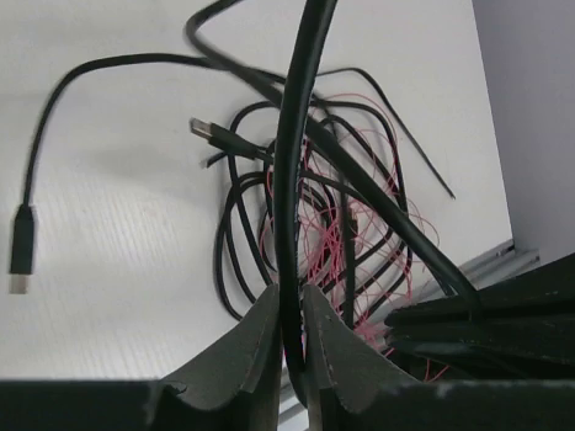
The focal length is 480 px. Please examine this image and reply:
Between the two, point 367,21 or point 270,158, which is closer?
point 270,158

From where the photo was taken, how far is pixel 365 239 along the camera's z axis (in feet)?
1.762

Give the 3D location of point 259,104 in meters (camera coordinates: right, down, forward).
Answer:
(-0.026, -0.104, 0.458)

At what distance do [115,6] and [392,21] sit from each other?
34.2cm

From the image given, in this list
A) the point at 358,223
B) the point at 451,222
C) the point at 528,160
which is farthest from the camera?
the point at 528,160

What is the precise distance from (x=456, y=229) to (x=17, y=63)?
52.9 centimetres

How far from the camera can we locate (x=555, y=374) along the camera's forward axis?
17.7 cm

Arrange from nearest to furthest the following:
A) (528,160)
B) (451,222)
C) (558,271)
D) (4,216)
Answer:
(558,271)
(4,216)
(451,222)
(528,160)

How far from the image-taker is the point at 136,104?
392 millimetres

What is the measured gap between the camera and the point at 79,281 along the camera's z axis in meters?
0.355

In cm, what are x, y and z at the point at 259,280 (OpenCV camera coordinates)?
(-2.6, 6.0, 44.9)

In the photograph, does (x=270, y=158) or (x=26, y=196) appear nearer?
(x=26, y=196)

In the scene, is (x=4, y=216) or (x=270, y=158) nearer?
(x=4, y=216)

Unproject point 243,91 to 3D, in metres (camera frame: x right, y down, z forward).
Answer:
(-0.041, -0.114, 0.455)

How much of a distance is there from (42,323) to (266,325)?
0.290 meters

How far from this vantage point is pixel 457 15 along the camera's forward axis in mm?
684

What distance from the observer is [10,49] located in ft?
1.118

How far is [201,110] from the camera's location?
1.403 feet

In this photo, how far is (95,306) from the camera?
1.180 ft

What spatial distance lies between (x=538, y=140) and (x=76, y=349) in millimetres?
704

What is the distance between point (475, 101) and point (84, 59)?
53.9 cm

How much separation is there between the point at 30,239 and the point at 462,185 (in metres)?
0.535

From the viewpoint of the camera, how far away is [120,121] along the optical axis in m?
0.383
